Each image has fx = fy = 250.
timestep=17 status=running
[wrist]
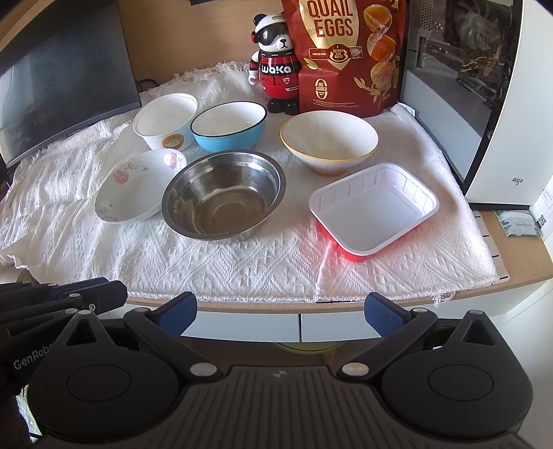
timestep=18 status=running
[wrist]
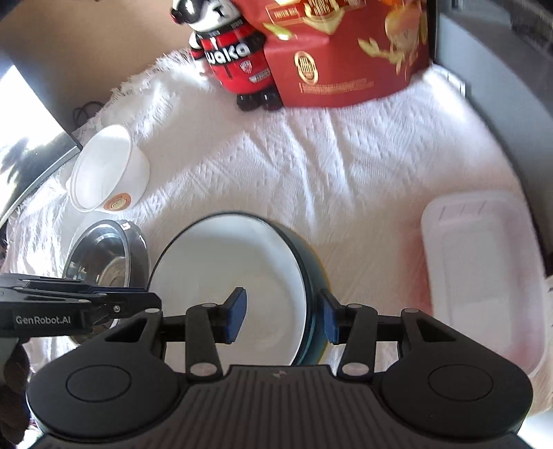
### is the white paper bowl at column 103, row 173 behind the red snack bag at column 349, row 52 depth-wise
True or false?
true

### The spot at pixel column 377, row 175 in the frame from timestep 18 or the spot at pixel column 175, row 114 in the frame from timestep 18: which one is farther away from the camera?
Of the spot at pixel column 377, row 175 in the frame from timestep 18 and the spot at pixel column 175, row 114 in the frame from timestep 18, the one sitting further away is the spot at pixel column 175, row 114 in the frame from timestep 18.

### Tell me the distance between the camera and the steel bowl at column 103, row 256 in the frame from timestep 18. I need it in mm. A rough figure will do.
The distance from the camera to the steel bowl at column 103, row 256 in the frame from timestep 18 comes out to 314 mm.

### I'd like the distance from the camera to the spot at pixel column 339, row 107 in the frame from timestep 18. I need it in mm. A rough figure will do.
The camera sees the spot at pixel column 339, row 107 in the frame from timestep 18 at a depth of 323 mm.

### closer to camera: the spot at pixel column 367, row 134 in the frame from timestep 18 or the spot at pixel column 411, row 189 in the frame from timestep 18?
Between the spot at pixel column 367, row 134 in the frame from timestep 18 and the spot at pixel column 411, row 189 in the frame from timestep 18, the one more in the foreground is the spot at pixel column 411, row 189 in the frame from timestep 18.

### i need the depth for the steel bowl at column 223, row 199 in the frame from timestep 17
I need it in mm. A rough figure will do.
The camera depth at the steel bowl at column 223, row 199 in the frame from timestep 17 is 398 mm.

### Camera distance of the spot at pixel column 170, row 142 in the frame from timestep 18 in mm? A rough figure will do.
The distance between the lens and the spot at pixel column 170, row 142 in the frame from timestep 18 is 383 mm.

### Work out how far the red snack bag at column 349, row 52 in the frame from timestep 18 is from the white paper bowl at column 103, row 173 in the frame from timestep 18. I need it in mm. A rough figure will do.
Between the red snack bag at column 349, row 52 in the frame from timestep 18 and the white paper bowl at column 103, row 173 in the frame from timestep 18, the distance is 410 mm.

